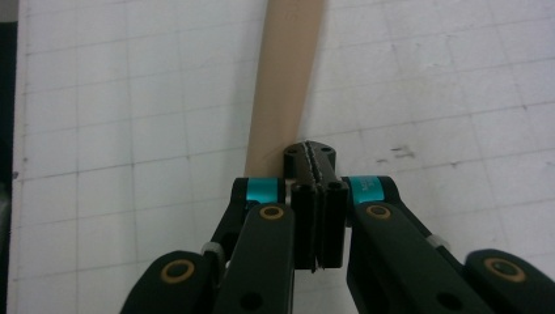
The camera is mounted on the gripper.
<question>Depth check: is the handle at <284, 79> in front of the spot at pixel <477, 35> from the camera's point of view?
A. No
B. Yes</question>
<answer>B.</answer>
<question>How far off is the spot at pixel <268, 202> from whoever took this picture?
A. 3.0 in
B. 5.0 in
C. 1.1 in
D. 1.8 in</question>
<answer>A.</answer>
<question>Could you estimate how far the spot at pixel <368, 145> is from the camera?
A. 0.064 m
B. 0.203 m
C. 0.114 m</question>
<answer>C.</answer>
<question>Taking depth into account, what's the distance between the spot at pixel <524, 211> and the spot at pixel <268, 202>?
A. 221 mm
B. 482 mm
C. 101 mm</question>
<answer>C.</answer>
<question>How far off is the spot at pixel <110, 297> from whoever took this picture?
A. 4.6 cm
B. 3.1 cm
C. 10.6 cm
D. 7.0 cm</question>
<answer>C.</answer>
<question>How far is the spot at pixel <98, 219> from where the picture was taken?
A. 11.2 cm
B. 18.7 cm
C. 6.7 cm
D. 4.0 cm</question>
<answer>A.</answer>
